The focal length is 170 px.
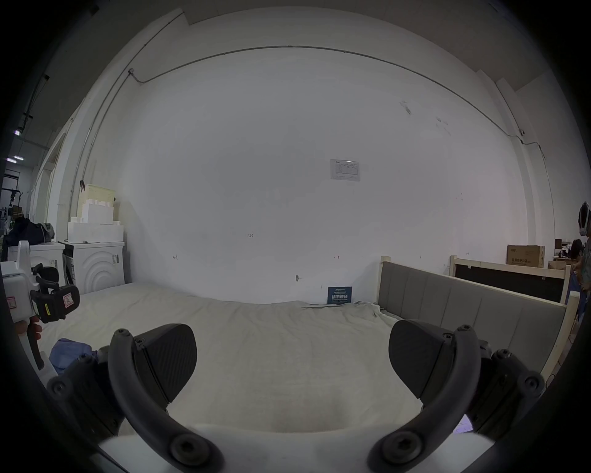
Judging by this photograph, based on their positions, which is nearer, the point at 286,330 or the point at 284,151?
the point at 286,330

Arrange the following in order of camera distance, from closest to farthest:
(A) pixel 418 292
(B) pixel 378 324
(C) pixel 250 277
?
(A) pixel 418 292, (B) pixel 378 324, (C) pixel 250 277

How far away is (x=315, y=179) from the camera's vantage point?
1.20m

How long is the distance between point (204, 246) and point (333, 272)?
3.146 feet

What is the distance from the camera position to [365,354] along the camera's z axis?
52.9cm

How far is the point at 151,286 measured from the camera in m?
1.08

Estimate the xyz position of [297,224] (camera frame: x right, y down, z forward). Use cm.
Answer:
(1.1, -8.7, 119.3)

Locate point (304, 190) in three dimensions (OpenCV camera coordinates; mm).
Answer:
(63, -326, 1195)

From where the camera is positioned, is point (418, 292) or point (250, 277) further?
point (250, 277)

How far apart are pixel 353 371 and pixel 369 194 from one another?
44.27 inches

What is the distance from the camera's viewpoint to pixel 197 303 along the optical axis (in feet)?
3.16

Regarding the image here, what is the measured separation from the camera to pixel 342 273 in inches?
46.86

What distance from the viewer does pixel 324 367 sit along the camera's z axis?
0.48 metres

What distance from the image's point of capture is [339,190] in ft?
3.93

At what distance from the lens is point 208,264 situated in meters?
1.18

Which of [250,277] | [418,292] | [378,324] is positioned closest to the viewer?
[418,292]

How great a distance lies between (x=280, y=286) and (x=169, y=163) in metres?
1.41

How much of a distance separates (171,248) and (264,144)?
1.11 metres

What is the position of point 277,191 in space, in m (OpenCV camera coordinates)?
(-0.127, -0.317, 1.194)

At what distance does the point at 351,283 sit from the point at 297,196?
727mm

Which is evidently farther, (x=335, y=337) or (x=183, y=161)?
(x=183, y=161)

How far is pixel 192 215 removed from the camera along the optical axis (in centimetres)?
118.6

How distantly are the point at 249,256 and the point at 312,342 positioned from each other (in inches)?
28.78
